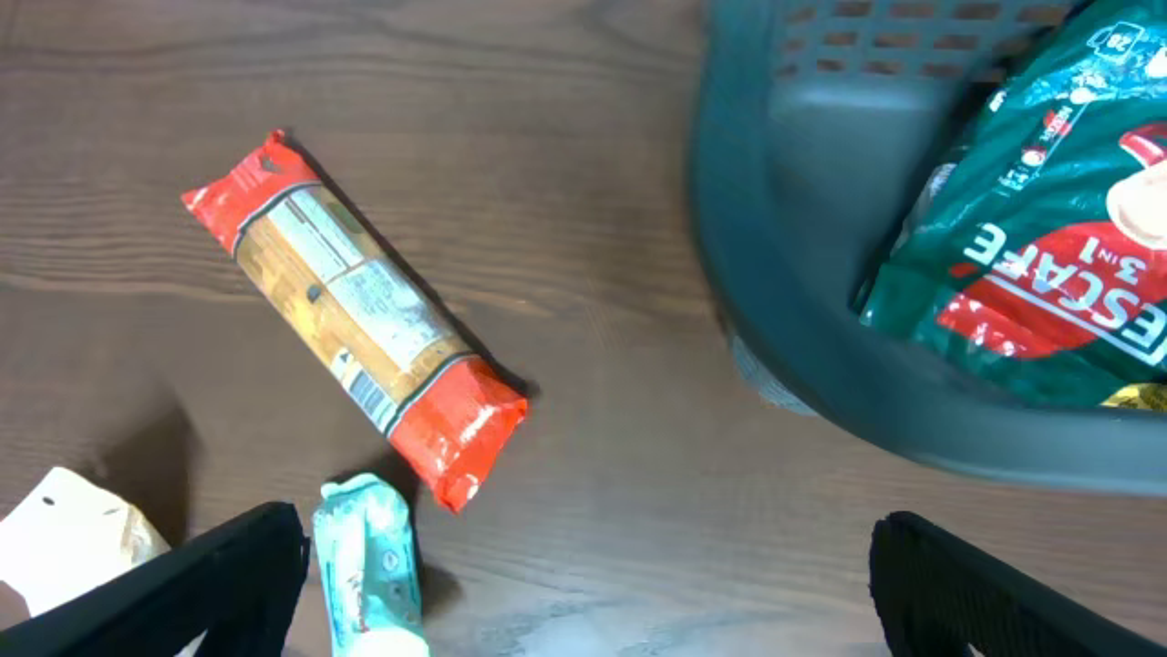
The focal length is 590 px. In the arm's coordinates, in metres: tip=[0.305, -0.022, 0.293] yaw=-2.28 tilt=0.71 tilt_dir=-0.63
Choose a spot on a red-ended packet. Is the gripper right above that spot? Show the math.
Red-ended packet: at (434, 400)
Spot straight below the gripper: (613, 498)
Offset right in the picture ≈ -0.112 m
Offset up in the picture ≈ 0.058 m
Picture right, in the arm's axes = (cos(yaw), sin(yaw)) = (cos(-2.28), sin(-2.28)) = (-0.651, -0.759)
Picture up, in the arm's axes = (-sin(yaw), cos(yaw)) = (0.759, -0.651)
Move = offset right · picture right + offset up · picture up = -0.112 · (-0.651, -0.759) + 0.058 · (0.759, -0.651) = (0.117, 0.047) m
Goal = tip + move = (0.305, -0.022) + (0.117, 0.047) = (0.422, 0.025) m
Length of the move = √(0.117² + 0.047²) = 0.126 m
Lined up (within 0.02 m)? 0.126 ≥ 0.02, so no
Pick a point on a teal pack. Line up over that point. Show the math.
Teal pack: at (361, 531)
Spot straight below the gripper: (613, 498)
Offset right in the picture ≈ -0.151 m
Offset up in the picture ≈ -0.021 m
Picture right, in the arm's axes = (cos(yaw), sin(yaw)) = (cos(-2.28), sin(-2.28)) = (-0.651, -0.759)
Picture up, in the arm's axes = (-sin(yaw), cos(yaw)) = (0.759, -0.651)
Move = offset right · picture right + offset up · picture up = -0.151 · (-0.651, -0.759) + (-0.021) · (0.759, -0.651) = (0.082, 0.128) m
Goal = tip + move = (0.305, -0.022) + (0.082, 0.128) = (0.387, 0.106) m
Length of the move = √(0.082² + 0.128²) = 0.152 m
Lined up to begin with (within 0.02 m)? 0.152 ≥ 0.02, so no
